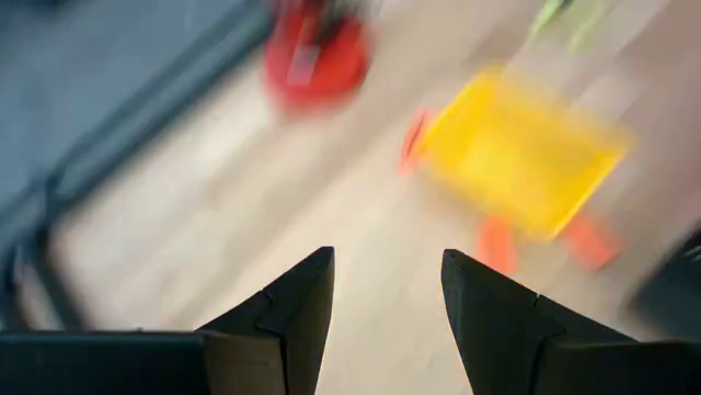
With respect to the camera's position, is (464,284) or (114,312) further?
(114,312)

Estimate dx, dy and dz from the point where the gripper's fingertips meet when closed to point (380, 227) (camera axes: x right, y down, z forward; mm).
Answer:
(20, 10, 285)

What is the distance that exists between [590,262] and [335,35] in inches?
15.72

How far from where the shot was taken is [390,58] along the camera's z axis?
0.487m

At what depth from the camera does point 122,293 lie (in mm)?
416

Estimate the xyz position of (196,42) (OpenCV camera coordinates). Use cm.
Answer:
(-25.1, -25.4, 56.2)

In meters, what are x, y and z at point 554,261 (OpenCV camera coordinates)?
(0.200, 0.060, 0.350)

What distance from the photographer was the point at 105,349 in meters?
0.035

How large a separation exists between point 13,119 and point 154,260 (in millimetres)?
392

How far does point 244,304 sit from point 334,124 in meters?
0.410

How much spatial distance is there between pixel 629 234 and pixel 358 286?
275mm

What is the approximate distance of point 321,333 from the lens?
0.087 m

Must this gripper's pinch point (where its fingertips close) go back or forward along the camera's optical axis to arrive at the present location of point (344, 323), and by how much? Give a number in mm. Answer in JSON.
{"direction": "forward", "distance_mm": 252}

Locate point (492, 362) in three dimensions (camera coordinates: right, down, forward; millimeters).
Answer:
(29, 34, 74)

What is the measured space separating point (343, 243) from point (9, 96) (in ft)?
2.087

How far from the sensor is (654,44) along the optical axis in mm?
426

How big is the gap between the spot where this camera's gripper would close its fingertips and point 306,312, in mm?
44

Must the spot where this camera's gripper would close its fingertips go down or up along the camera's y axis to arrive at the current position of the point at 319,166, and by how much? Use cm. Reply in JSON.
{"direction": "up", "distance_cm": 6.2}

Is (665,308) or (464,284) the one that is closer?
(464,284)

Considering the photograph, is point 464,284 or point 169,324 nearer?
point 464,284

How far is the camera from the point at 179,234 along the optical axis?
43.5 centimetres

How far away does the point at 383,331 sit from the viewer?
1.154 ft

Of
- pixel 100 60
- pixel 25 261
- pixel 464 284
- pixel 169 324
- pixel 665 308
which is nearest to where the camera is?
pixel 464 284

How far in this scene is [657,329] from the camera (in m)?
0.312

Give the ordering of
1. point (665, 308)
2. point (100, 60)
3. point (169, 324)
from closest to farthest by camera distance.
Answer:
point (665, 308), point (169, 324), point (100, 60)

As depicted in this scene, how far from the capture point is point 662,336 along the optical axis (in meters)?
0.309

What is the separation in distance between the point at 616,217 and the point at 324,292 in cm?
38.3
